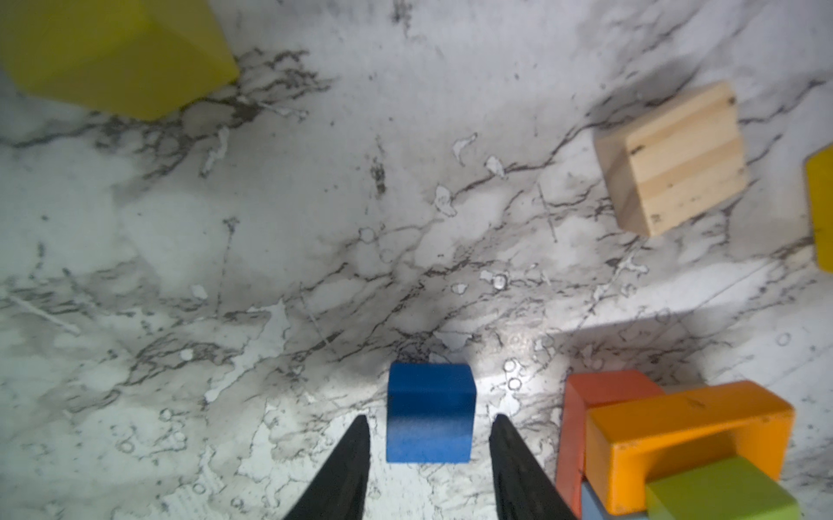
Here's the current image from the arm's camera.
Teleop here, how wide is the blue cube located at (432, 392) so I can set the jaws, in cm? Digits only.
=> 2.8
Determine the distance from the green block located at (727, 490) to the orange bridge block located at (655, 437). Answer in cm. Digits only.
=> 2.1
